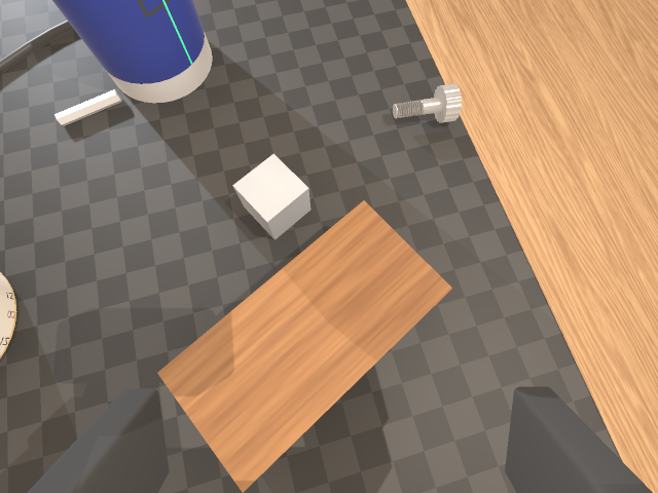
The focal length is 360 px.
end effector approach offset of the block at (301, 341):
4.1cm.
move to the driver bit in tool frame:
13.6cm to the left, 9.5cm up, 13.3cm forward.
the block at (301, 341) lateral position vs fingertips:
1.2cm to the left.
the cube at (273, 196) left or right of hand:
Left.
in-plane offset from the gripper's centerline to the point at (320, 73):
0.9cm to the left, 11.8cm up.
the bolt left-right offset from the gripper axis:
5.6cm to the right.
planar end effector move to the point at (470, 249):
6.9cm to the right, 2.3cm up.
